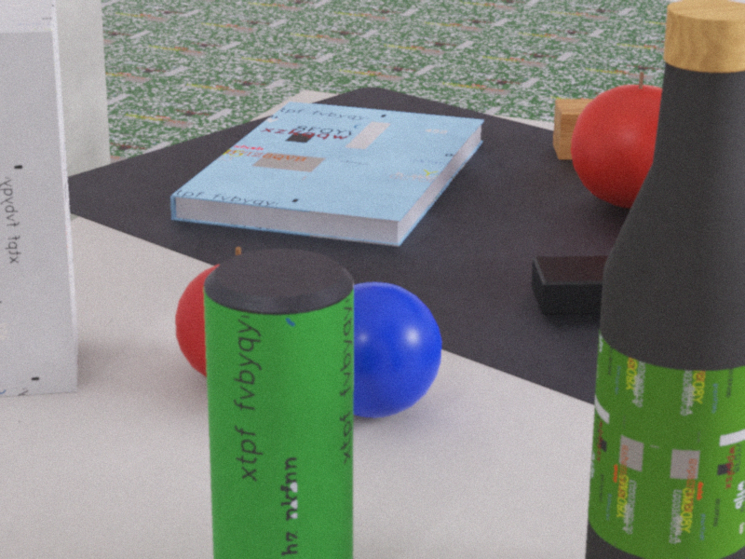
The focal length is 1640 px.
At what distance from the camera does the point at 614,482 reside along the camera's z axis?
0.58 m

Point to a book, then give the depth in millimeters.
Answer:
(332, 173), 1039 millimeters

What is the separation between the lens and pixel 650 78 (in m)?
4.64

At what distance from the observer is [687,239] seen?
54.1cm

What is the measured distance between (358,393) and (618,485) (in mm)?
186

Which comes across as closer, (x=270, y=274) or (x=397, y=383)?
(x=270, y=274)

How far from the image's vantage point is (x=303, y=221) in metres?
0.98

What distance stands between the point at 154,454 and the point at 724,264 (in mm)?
299

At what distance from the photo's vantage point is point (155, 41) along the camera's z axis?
499.4cm

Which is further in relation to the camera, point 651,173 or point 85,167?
point 85,167

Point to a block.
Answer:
(568,284)

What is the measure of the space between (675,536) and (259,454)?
149 mm

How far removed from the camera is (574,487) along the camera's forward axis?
2.321 feet

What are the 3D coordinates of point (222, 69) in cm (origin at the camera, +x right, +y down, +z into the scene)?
(-43.1, -60.2, 470.3)

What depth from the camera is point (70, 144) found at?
1.33m

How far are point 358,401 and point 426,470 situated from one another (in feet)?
0.15

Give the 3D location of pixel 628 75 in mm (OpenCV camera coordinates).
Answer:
(728, -579, 4668)

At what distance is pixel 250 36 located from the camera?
5055 mm

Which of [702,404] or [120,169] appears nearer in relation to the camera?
[702,404]
